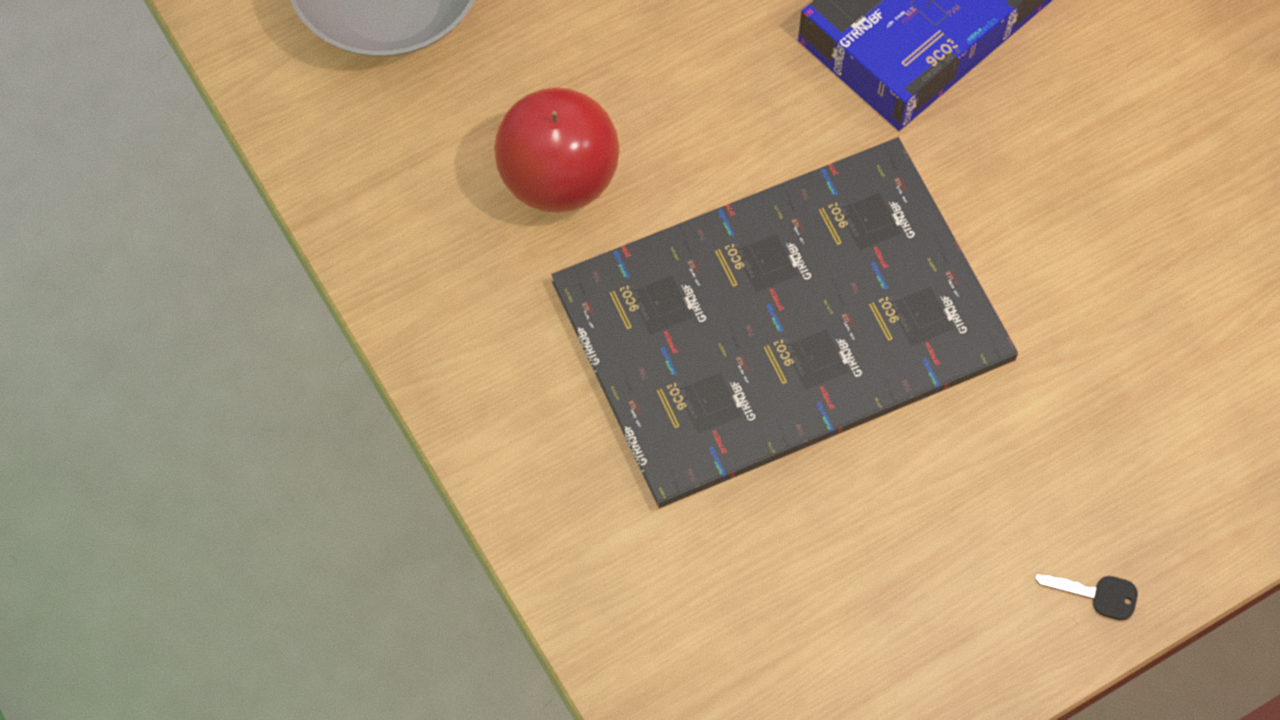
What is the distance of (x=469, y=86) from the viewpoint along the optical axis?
1.46 meters

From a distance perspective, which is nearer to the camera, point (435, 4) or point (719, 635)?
point (719, 635)

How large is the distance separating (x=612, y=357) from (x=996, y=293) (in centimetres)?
23.8

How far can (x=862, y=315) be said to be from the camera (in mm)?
1380

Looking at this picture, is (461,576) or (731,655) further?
(461,576)

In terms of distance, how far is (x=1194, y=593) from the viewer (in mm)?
1322

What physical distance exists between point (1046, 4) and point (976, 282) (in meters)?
0.21

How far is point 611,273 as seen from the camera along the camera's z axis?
54.75 inches

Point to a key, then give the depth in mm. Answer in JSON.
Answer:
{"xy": [1101, 595], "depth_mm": 1318}

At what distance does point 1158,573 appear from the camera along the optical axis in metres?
1.33

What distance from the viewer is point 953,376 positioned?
53.69 inches

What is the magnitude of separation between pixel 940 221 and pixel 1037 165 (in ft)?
0.26

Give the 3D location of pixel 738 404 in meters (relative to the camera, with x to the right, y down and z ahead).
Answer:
(0.058, 0.026, 1.356)

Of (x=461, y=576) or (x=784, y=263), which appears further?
(x=461, y=576)

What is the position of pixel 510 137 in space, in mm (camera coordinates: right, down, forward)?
(-77, -133, 1373)

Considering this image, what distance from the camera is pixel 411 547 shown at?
6.541 ft

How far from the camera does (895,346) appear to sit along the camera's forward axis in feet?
4.50

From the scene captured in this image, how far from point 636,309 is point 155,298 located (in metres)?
0.83
